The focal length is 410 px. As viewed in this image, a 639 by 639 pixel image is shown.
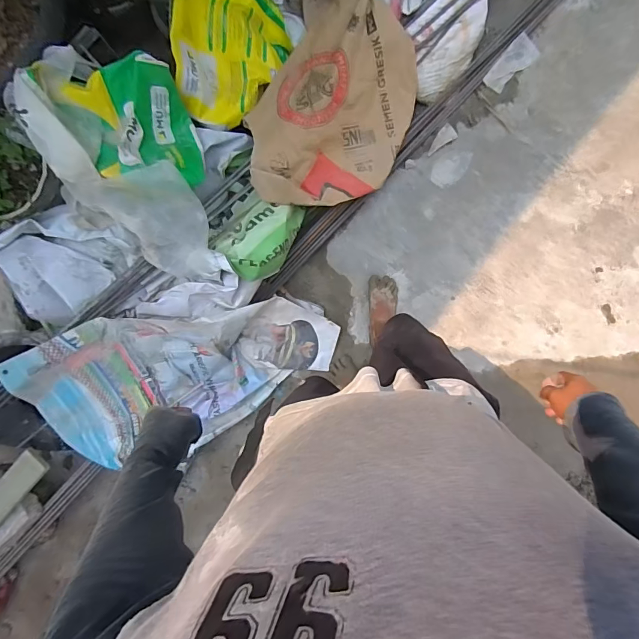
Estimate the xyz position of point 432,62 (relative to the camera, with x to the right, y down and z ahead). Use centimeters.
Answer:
(35.6, -79.8, 126.9)

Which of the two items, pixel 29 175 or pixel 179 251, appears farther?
pixel 29 175

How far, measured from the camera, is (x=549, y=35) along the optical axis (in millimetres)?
1331

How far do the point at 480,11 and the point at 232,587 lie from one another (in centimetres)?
164.3

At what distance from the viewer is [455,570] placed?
0.604ft

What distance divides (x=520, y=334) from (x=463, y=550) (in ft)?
4.039

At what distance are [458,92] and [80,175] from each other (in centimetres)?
113.6

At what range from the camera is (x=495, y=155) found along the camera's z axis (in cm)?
131.9

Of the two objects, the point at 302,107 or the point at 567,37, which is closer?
the point at 302,107

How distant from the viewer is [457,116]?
1.338m

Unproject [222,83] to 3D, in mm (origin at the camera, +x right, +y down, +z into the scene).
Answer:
(-273, -683, 1237)

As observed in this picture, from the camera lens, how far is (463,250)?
1315 millimetres

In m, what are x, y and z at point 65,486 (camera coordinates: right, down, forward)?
(-0.805, 0.537, 1.380)

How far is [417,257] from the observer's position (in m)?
1.326

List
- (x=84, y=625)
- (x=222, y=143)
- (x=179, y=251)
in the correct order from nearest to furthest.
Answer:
1. (x=84, y=625)
2. (x=179, y=251)
3. (x=222, y=143)

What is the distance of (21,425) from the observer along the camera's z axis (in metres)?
1.261

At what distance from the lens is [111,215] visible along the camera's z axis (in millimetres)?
1068

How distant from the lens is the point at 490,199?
132.2cm

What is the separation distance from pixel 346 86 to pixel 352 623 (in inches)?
50.69

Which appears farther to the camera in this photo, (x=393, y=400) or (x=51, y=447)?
(x=51, y=447)

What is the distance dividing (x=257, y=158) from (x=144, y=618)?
1.131m

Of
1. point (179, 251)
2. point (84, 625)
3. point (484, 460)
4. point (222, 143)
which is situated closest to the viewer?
point (484, 460)

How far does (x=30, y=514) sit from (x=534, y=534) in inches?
62.11
